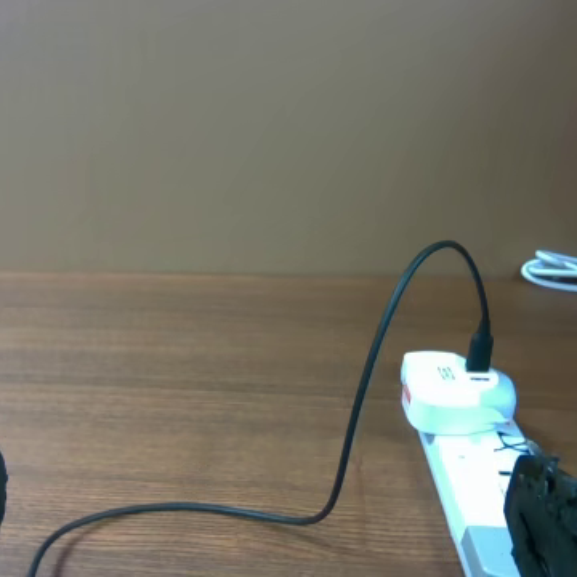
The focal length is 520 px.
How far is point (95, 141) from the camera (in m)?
0.59
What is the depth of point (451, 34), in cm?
53.6
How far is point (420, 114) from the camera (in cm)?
57.1
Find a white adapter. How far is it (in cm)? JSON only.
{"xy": [457, 401], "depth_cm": 33.7}
